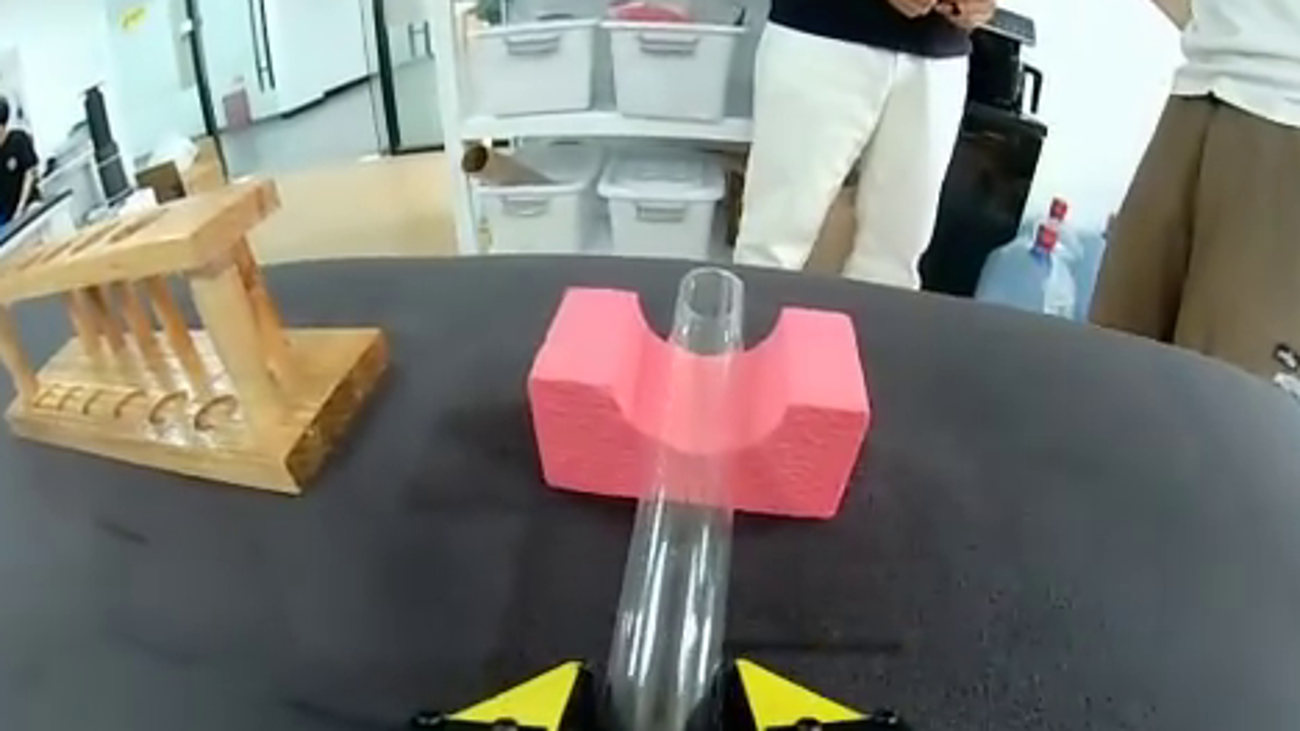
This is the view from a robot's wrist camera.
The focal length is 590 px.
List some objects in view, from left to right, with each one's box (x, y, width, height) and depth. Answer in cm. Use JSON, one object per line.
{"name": "white shelf", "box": [461, 111, 292, 34], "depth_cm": 117.1}
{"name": "white plastic storage bin", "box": [467, 19, 130, 98], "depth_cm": 108.1}
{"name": "white plastic storage bin", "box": [475, 142, 128, 114], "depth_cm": 136.4}
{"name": "pink foam block", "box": [528, 289, 341, 231], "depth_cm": 13.6}
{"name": "white plastic storage bin", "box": [600, 153, 125, 105], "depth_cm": 132.5}
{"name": "white plastic storage bin", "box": [606, 19, 141, 103], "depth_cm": 105.0}

